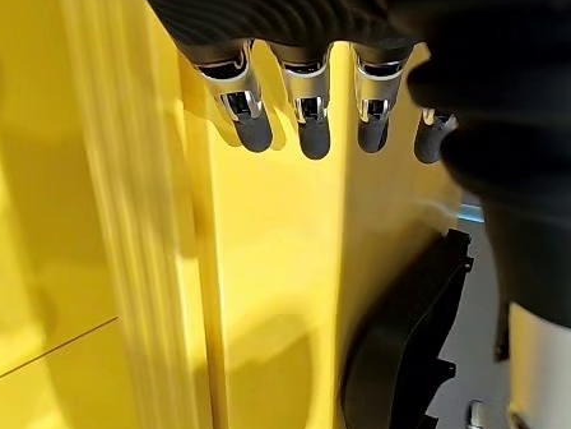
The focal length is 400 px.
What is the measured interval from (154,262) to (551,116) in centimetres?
14.1

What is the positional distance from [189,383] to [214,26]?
141mm

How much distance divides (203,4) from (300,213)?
0.134 meters

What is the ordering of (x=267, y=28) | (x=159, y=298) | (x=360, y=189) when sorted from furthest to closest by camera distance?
(x=360, y=189), (x=159, y=298), (x=267, y=28)

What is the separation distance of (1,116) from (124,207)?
0.325 m

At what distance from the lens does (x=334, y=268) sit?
259mm

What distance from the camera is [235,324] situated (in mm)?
179

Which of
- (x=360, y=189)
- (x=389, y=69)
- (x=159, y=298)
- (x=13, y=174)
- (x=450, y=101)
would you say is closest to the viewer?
(x=450, y=101)

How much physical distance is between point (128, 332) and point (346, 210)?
0.138m

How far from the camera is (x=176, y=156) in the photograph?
138 millimetres

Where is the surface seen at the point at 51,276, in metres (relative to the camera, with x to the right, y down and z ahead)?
(-0.237, 0.065, 0.442)

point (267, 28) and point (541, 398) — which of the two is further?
point (267, 28)

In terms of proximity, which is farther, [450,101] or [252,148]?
[252,148]

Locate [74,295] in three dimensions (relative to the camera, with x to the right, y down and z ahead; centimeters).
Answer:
(-22.5, 8.9, 46.1)

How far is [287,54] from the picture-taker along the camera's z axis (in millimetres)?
114

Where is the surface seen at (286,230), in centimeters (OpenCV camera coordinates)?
(0.1, 0.8, 20.1)

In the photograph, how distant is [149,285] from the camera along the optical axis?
6.42 inches

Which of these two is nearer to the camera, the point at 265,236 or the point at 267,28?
the point at 267,28

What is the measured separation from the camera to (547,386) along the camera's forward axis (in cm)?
6.0

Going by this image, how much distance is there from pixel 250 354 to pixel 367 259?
0.137 meters

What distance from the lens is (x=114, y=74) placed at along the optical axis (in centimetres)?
13.7

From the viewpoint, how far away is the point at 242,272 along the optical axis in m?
0.178

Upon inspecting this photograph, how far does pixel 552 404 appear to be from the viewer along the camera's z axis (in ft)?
0.198
